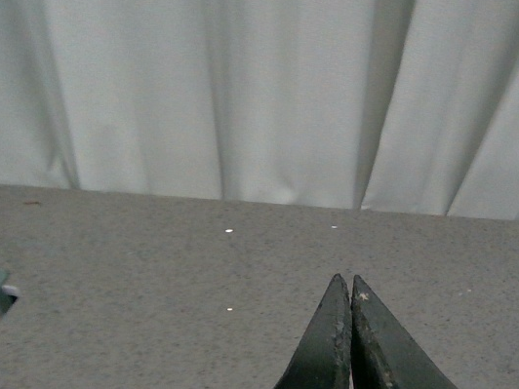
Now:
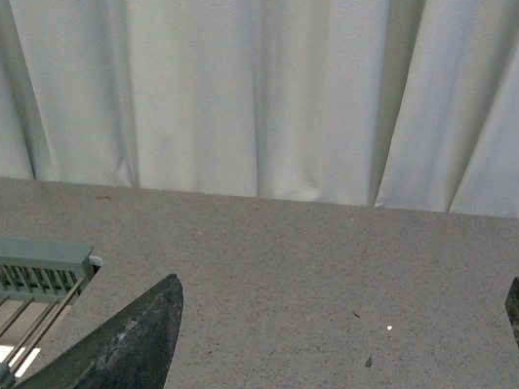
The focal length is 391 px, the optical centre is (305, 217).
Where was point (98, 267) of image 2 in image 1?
[14, 298]
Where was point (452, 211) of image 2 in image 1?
[451, 213]
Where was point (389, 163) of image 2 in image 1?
[379, 160]
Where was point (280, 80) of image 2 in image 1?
[243, 58]
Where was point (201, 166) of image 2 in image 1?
[151, 164]
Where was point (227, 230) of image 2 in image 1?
[183, 245]
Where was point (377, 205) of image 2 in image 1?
[363, 207]
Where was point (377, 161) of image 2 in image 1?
[363, 157]
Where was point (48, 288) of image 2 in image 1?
out of view
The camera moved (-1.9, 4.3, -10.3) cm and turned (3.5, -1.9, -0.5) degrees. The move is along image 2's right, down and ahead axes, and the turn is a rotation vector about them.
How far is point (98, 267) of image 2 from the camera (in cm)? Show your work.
In image 1: (14, 298)
Lens distortion: small
With the camera's turn undone = (14, 298) rotated by (-3.5, 1.9, 0.5) degrees = (29, 319)
Shift in x = 29 - 98 = -69 px
Pixels from centre = 29 - 305 = -276 px
Depth = (focal length * move right - pixels from centre * move ahead) / shift = (391 * (-1.9) - (-276) * (-10.3)) / (-69) = (-742.9 - 2842.8) / (-69) = -3585.7 / (-69) = 52.0 cm
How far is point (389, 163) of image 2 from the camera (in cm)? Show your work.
In image 1: (379, 160)
Lens distortion: small
With the camera's turn undone = (379, 160) rotated by (-3.5, 1.9, 0.5) degrees = (392, 185)
Shift in y = 185 - 163 = 22 px
Pixels from centre = 185 - 217 = -32 px
Depth = (focal length * move down - pixels from centre * move ahead) / shift = (391 * 4.3 - (-32) * (-10.3)) / 22 = (1681.3 - 329.6) / 22 = 1351.7 / 22 = 61.4 cm
